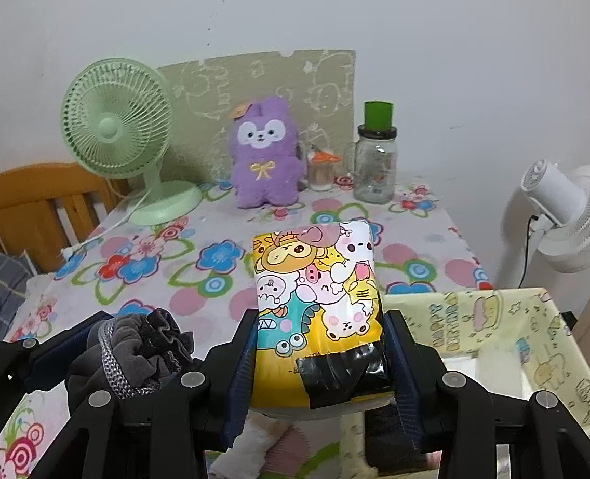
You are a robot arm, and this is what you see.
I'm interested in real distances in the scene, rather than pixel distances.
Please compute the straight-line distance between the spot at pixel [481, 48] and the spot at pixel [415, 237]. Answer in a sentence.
It comes to 476 millimeters.
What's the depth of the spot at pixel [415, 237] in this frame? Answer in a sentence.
Its depth is about 497 millimeters.
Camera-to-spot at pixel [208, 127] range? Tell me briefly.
About 675 millimeters from the camera.
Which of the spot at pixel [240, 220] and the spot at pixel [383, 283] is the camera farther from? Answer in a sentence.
The spot at pixel [240, 220] is further.
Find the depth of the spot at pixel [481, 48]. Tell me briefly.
Roughly 529 millimeters from the viewpoint.
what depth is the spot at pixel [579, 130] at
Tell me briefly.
Approximately 588 millimeters.
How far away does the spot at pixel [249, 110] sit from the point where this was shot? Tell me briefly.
Approximately 614 millimeters.
